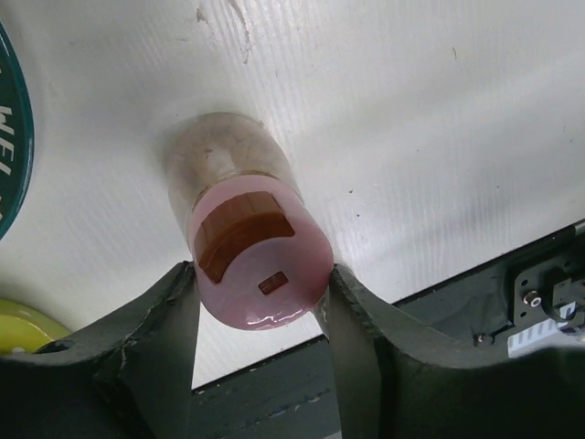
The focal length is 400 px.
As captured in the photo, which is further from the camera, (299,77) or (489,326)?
(489,326)

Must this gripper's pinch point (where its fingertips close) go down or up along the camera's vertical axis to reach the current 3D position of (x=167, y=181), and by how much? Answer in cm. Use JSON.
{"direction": "up", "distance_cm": 4.1}

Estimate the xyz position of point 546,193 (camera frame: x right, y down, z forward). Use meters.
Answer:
(0.187, -0.019, 0.303)

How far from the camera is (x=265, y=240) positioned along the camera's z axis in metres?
0.12

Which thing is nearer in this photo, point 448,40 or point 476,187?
point 448,40

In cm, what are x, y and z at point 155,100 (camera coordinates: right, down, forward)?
(-6.8, -5.9, 19.4)

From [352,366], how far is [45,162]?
0.592 feet

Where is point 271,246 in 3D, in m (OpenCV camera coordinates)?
(-0.007, 0.009, 0.126)

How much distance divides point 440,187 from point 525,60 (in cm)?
8.8

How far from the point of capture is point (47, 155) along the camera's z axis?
19.1 cm

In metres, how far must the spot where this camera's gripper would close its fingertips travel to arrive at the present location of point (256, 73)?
0.11

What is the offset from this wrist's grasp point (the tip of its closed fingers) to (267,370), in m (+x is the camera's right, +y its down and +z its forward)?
(-0.010, 0.101, 0.166)

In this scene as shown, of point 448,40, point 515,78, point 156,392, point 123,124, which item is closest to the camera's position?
point 156,392

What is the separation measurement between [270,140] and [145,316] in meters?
0.15

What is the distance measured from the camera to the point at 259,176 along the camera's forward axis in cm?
15.8

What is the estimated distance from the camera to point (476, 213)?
29.3cm

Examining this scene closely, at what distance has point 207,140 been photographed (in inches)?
8.20

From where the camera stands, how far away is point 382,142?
24.2 cm

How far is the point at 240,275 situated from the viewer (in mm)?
127

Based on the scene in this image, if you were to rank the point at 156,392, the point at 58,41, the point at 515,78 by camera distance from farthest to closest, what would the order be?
the point at 515,78 > the point at 58,41 > the point at 156,392

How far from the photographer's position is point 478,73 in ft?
0.78

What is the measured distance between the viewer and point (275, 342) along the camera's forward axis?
301 mm

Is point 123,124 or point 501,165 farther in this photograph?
point 501,165

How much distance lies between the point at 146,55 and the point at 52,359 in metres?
0.16

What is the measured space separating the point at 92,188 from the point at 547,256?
13.62 inches

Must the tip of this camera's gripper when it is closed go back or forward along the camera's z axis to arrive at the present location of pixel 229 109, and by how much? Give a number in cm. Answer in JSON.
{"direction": "forward", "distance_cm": 5.8}

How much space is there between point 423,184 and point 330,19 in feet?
0.40
